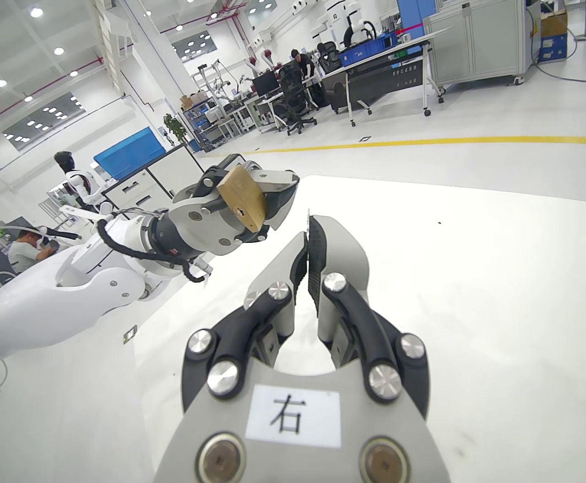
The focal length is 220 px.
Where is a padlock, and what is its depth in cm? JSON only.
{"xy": [241, 203], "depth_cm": 16.2}
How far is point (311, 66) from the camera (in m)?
4.269
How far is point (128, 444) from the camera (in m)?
1.054
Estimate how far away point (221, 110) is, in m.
5.644
